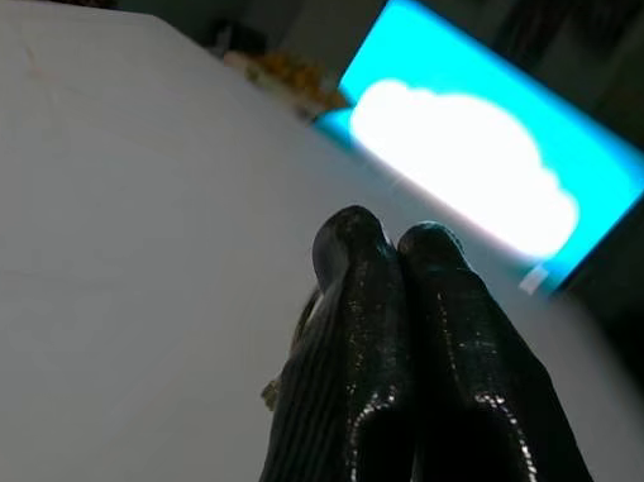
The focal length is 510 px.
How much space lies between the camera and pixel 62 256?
0.253 metres

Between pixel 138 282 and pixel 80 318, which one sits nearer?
pixel 80 318

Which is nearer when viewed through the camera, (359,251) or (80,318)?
(359,251)

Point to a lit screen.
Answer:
[472, 166]

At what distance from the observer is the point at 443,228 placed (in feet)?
0.344

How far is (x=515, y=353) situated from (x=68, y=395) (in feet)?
0.599

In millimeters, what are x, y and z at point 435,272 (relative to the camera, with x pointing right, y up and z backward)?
(17, -5, -75)

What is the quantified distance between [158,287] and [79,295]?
4.3 centimetres

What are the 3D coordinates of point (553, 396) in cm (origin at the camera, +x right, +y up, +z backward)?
(2.8, -1.9, -6.2)

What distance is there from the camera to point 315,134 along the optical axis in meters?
0.720

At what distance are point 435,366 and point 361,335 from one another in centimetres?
1.0

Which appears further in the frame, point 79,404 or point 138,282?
point 138,282

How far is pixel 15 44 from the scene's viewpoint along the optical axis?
0.432 metres

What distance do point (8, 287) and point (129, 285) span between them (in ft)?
0.182

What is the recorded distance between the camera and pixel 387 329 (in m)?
0.066

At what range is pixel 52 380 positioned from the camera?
19.6cm

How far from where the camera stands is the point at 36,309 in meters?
0.218

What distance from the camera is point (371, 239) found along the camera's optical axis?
0.283 feet
